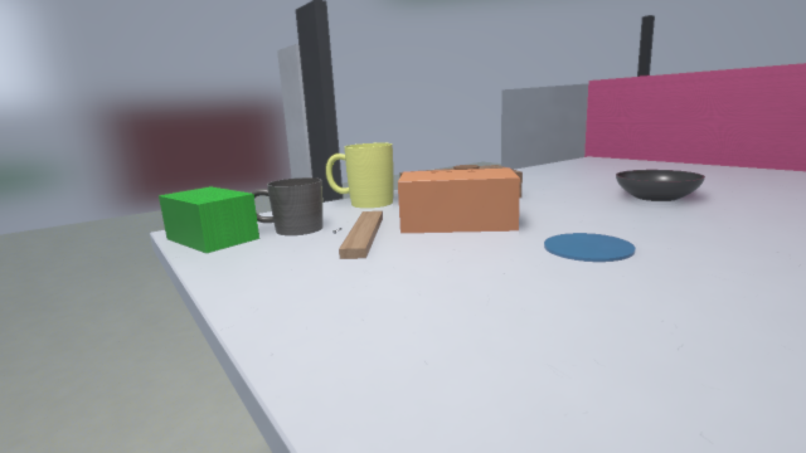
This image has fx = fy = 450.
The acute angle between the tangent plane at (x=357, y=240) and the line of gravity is 90°.
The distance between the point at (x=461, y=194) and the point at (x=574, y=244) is 15.4 cm.
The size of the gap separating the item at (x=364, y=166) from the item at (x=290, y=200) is 10.5 cm.
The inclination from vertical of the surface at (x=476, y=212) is 0°.
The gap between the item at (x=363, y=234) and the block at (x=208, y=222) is 12.9 cm.
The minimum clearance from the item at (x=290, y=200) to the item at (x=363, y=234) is 5.1 cm.
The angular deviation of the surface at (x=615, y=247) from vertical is 90°.
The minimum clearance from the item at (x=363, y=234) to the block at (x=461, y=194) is 3.3 cm.
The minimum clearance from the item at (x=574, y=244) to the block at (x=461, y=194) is 5.3 cm.
